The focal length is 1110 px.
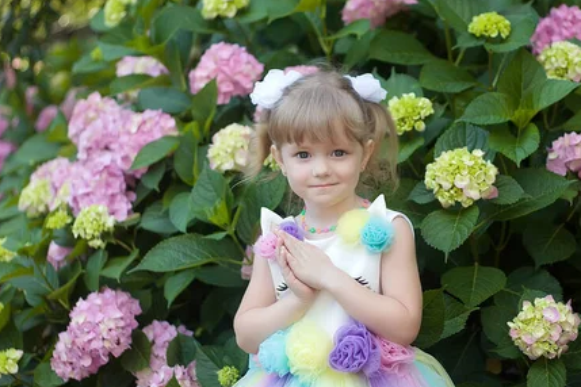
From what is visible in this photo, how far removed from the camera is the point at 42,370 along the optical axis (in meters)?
2.91

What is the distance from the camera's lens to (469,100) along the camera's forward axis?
2974 mm

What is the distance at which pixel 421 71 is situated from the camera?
9.71 ft

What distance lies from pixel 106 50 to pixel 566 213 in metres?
1.56

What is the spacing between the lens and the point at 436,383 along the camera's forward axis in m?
2.15

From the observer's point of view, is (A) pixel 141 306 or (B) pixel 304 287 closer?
(B) pixel 304 287

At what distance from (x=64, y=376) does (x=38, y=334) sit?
32cm

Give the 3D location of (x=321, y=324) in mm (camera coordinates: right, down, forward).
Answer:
(59, 248, 2093)

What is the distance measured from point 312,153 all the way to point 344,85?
17 centimetres

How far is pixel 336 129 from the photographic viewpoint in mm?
2041

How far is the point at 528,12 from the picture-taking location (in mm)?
3068

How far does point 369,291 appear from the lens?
6.69ft

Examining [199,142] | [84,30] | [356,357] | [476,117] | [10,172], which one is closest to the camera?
[356,357]

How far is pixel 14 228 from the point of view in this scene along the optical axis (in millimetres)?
3506

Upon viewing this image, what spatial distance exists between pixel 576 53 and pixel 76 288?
4.97 ft

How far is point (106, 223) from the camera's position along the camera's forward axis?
2.98 meters

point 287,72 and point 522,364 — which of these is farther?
point 522,364

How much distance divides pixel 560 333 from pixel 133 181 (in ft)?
4.46

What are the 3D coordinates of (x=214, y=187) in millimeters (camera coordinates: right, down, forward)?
(-192, -15, 2809)

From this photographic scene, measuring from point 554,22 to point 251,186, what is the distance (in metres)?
1.04

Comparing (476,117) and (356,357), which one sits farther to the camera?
(476,117)

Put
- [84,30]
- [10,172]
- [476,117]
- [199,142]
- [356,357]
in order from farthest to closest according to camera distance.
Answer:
[84,30] → [10,172] → [199,142] → [476,117] → [356,357]

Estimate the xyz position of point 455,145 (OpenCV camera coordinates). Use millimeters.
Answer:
(406, -118, 2715)
